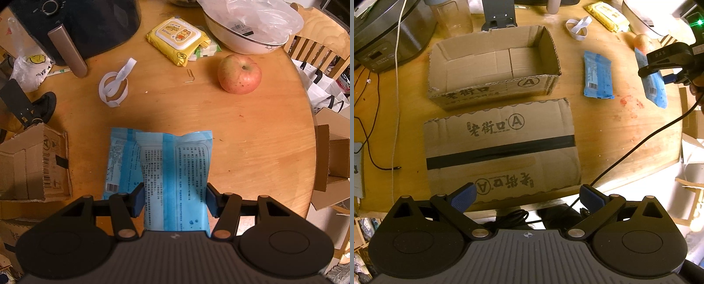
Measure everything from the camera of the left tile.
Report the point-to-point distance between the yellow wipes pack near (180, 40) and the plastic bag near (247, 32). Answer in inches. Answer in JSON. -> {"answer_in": 5.0}
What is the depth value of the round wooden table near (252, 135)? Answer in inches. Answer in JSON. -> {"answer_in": 10.6}
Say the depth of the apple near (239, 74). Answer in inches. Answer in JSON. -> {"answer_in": 8.7}
